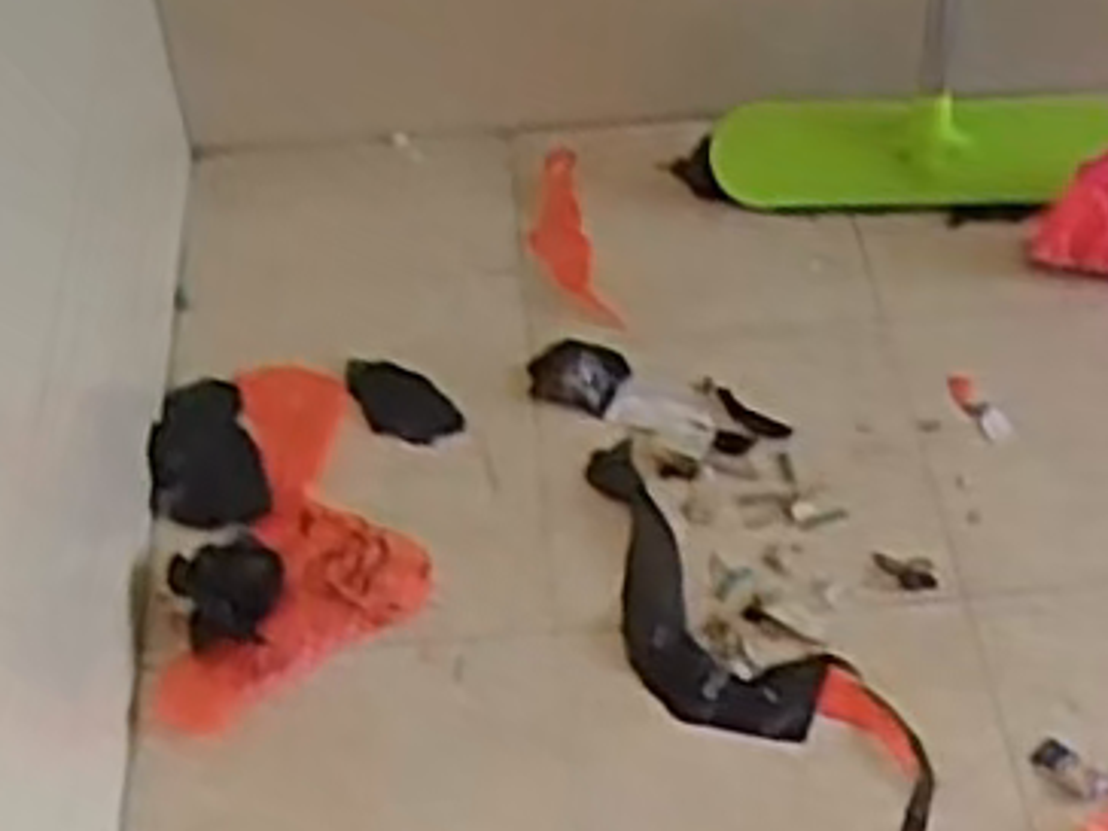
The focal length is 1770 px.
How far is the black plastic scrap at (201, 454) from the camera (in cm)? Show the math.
Opposite edges: (209, 378), (209, 531)
Real size ≈ 11.5 cm
Apparent size = 531 - 378 = 153 px
Distance from the camera = focal length * real size / apparent size = 1770 * 11.5 / 153 = 133.0 cm
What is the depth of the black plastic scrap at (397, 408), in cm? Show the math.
Opposite edges: (344, 378), (465, 427)
Real size ≈ 10.1 cm
Apparent size = sqrt((465 - 344)^2 + (427 - 378)^2) = 131 px
Distance from the camera = focal length * real size / apparent size = 1770 * 10.1 / 131 = 136.5 cm
